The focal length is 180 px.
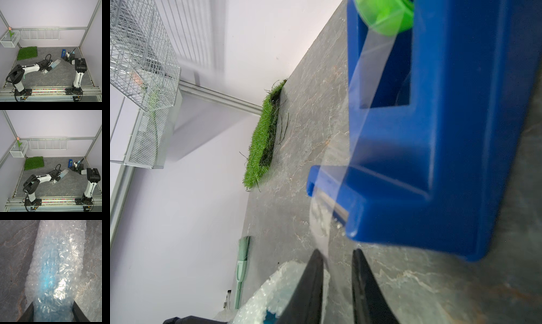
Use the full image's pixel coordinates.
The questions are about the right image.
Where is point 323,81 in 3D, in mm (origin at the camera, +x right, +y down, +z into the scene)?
(-2, -108, 260)

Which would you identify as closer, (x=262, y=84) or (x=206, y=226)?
(x=262, y=84)

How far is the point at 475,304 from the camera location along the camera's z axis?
0.244 feet

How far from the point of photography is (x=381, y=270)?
0.394 ft

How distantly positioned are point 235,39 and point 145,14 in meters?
0.169

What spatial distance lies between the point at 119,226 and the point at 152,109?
1.240 ft

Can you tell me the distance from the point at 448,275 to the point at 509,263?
26 mm

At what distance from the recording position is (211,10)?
385mm

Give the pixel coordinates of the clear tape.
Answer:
(321, 222)

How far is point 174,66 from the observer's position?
562 mm

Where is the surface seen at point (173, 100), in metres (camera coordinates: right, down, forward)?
(-0.469, -0.176, 0.579)

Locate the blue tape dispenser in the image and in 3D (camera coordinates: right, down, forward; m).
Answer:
(440,139), at (0.033, -0.006, 0.050)

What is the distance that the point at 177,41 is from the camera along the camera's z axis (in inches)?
20.40

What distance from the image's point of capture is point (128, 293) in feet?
2.041

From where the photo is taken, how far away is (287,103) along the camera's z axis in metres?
0.448

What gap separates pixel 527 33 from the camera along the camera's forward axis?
5.7cm

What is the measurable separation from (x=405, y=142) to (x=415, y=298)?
0.089 m

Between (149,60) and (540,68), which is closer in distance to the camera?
(540,68)

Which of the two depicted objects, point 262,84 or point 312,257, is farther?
point 262,84
